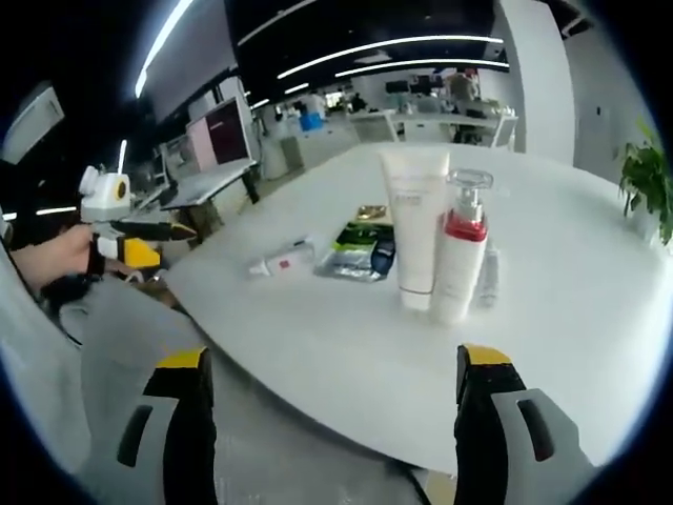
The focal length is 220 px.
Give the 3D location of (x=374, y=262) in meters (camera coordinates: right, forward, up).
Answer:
(0.064, 0.339, -0.014)

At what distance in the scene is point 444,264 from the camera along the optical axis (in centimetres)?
18.9

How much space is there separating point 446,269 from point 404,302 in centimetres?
9.0

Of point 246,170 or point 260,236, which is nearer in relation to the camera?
point 260,236

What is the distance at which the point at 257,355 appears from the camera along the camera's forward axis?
9.92 inches

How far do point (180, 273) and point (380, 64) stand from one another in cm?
579.9

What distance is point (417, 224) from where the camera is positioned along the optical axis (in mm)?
189

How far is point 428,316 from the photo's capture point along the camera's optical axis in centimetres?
24.4

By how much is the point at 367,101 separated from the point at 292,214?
5.478 metres

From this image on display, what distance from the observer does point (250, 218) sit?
625 millimetres

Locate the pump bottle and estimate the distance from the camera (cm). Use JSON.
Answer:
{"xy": [461, 248], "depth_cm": 16.4}

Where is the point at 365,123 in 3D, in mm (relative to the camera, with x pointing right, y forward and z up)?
(306, 1858, 1239)

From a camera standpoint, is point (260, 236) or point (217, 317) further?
point (260, 236)

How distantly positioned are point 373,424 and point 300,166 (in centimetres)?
379.3

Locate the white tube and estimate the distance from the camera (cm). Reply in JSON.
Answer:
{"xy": [412, 226], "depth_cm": 19.3}

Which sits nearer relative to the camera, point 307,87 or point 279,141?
point 279,141

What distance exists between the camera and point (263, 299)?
0.335 metres

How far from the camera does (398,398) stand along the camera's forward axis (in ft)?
0.579

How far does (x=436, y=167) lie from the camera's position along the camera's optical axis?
155mm
